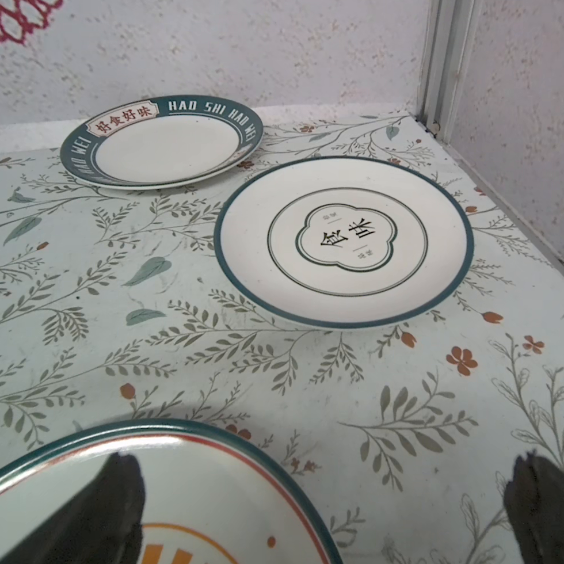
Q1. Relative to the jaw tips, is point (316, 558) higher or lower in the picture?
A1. In the picture, point (316, 558) appears lower than the jaw tips.

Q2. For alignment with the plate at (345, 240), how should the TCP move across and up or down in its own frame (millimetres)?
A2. It's 10 mm to the right and 29 mm down in the gripper's frame.

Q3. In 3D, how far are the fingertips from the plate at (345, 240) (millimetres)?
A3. 199 mm from the fingertips.

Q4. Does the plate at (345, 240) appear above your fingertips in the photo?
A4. Yes.

